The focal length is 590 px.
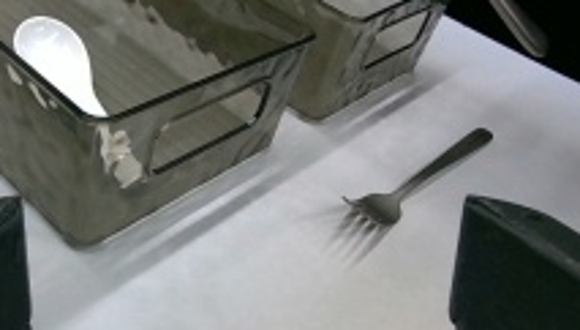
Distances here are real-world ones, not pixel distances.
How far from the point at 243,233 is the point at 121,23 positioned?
0.646ft

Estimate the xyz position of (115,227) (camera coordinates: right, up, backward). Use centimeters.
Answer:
(-8.2, -2.9, -26.6)

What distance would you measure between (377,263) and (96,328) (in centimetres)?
15.0

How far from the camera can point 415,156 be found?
40.4 cm

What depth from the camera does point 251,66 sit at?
279 mm

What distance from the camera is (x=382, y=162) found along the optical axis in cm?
38.9

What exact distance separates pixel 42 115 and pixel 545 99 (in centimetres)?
43.8

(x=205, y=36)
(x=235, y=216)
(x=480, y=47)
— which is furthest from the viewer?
(x=480, y=47)

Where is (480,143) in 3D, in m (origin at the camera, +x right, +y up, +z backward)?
(0.131, 0.015, -0.442)

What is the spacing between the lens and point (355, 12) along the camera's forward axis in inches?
20.31

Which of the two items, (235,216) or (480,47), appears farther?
(480,47)

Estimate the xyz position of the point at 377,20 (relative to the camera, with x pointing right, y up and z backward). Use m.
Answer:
(0.050, 0.086, -0.369)

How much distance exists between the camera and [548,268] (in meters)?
0.085

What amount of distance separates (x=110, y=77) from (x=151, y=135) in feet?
0.468

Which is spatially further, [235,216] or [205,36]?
[205,36]

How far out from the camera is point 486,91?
51.4 centimetres

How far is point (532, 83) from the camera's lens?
55.4cm

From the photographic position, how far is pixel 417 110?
45.5 centimetres

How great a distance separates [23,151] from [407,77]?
324 millimetres

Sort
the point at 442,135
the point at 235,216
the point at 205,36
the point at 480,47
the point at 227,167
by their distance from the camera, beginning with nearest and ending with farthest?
the point at 235,216 → the point at 227,167 → the point at 205,36 → the point at 442,135 → the point at 480,47

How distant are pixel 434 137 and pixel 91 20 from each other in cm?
25.6

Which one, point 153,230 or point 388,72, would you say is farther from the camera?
point 388,72

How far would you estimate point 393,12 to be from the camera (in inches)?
15.15
